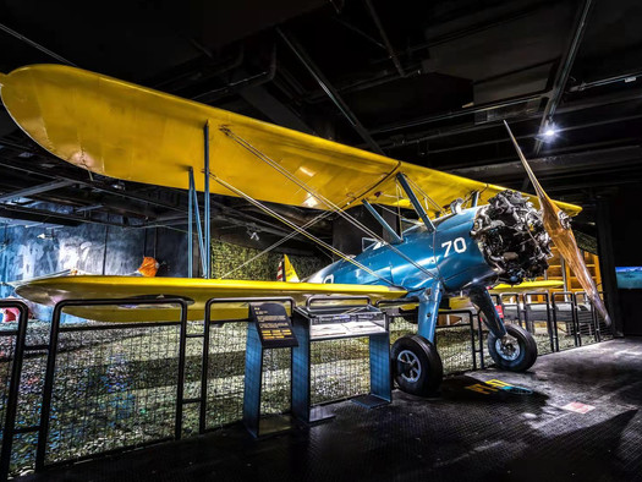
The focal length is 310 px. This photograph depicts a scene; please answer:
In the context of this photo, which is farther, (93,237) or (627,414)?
(93,237)

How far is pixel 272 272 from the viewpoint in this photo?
40.7 feet

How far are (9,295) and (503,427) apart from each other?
1662 cm

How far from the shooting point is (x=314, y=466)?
5.28ft

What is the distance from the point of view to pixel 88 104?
2.29 m

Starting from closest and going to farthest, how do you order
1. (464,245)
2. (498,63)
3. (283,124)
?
(464,245)
(498,63)
(283,124)

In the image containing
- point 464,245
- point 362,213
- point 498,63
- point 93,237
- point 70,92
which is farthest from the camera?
point 93,237

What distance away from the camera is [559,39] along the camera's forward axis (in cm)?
321

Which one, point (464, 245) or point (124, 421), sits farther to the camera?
point (464, 245)

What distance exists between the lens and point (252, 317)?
204cm

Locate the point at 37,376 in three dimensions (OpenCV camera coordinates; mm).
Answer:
(-3258, 1552, 3557)

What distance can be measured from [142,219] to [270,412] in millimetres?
8894

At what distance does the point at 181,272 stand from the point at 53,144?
7045 millimetres

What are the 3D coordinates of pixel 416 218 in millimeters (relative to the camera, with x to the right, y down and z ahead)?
(2695, -637, 8838)

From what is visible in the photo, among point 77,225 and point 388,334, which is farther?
point 77,225

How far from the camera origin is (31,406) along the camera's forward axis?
266 centimetres

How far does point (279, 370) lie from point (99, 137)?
324 centimetres

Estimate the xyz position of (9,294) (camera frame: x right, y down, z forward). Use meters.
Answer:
(-12.35, 2.11, 12.26)

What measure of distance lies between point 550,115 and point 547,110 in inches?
5.0

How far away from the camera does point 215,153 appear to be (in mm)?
3201

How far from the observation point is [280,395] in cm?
295

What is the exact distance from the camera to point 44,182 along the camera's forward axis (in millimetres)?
6122

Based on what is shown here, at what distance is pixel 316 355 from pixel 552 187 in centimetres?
729
